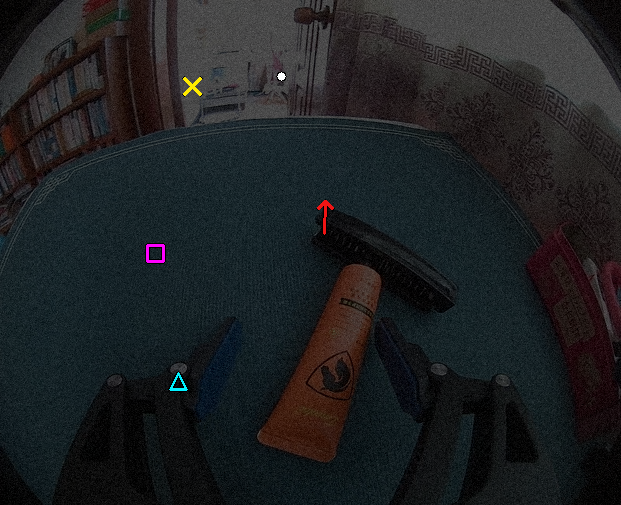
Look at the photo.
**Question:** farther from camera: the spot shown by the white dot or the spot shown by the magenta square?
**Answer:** The spot shown by the white dot.

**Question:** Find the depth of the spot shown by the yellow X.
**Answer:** 1954 mm.

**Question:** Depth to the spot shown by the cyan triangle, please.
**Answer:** 66 mm.

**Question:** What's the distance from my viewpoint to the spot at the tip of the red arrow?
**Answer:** 192 mm.

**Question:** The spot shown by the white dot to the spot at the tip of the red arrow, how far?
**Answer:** 4038 mm.

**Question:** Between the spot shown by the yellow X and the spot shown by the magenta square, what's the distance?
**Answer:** 2923 mm.

